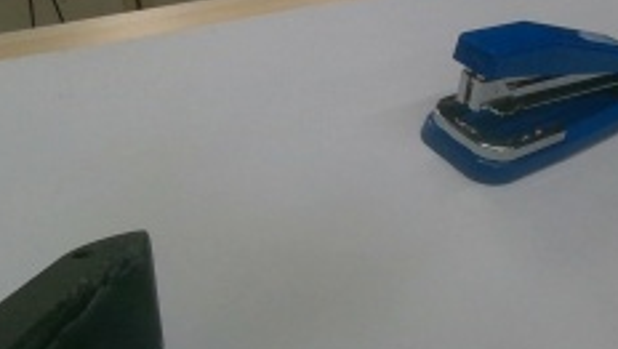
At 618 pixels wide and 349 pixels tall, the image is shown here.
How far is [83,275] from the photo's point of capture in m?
0.08

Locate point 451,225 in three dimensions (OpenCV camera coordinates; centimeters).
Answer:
(6.0, 2.1, 23.7)

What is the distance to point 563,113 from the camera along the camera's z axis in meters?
0.28

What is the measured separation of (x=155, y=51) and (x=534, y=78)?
22.2 centimetres

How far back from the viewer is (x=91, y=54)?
0.36 metres

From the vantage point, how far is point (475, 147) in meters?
0.26

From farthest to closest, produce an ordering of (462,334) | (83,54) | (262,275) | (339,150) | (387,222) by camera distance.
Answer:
(83,54) > (339,150) > (387,222) > (262,275) > (462,334)

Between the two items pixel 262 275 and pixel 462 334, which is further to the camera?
pixel 262 275

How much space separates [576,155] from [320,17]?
207mm

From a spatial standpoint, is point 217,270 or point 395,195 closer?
point 217,270

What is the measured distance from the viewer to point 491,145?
0.839 feet

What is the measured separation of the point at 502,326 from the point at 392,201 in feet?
0.25

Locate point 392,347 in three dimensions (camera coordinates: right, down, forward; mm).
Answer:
(28, 58, 190)

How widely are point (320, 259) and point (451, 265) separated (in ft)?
0.17

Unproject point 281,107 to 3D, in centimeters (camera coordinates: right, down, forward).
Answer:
(-1.4, -3.5, 31.4)

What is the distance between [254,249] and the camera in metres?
0.23

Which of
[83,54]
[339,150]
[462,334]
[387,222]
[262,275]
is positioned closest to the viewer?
[462,334]

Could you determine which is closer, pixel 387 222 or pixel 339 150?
pixel 387 222

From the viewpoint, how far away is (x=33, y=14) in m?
1.33

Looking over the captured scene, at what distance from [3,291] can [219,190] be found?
0.09 meters

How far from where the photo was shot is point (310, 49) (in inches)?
14.56

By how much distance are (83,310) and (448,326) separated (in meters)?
0.15

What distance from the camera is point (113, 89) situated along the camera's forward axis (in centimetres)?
33.0
